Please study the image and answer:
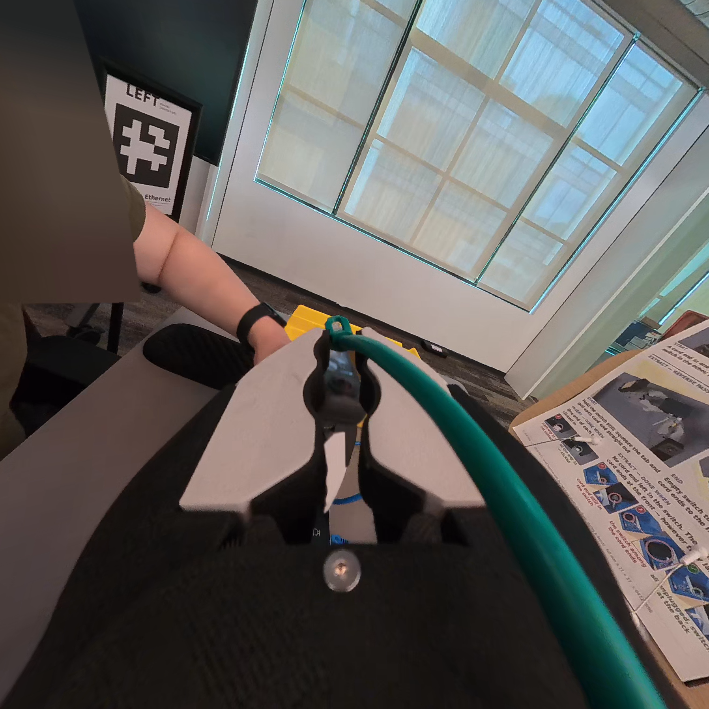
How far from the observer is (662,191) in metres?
2.726

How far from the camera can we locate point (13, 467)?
0.298 meters

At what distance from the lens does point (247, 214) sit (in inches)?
105.42

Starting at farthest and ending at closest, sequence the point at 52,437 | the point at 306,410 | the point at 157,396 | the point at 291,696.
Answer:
the point at 157,396, the point at 52,437, the point at 306,410, the point at 291,696

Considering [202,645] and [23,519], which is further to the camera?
[23,519]

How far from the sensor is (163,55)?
1.076 meters

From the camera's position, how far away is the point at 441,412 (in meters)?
0.071

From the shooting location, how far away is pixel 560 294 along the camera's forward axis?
3219mm

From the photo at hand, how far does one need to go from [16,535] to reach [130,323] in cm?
165.3

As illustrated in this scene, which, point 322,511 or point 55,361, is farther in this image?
point 55,361

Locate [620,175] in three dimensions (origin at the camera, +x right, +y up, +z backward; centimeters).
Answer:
(230.3, 156.0, -279.5)

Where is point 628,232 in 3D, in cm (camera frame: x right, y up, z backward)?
(243.8, 109.1, -288.0)

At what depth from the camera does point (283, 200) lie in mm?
2643

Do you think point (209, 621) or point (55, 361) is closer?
point (209, 621)

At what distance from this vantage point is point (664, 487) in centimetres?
34.6

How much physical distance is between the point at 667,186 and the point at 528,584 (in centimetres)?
398.9

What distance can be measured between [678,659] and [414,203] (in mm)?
2981

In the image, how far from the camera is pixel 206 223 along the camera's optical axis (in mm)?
2509

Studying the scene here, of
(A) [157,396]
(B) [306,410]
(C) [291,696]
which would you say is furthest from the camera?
(A) [157,396]

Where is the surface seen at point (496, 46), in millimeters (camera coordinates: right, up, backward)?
(1033, 2256, -2312)

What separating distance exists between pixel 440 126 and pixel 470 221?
0.805 m

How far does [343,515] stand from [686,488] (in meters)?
0.367

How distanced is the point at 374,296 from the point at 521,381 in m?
1.811
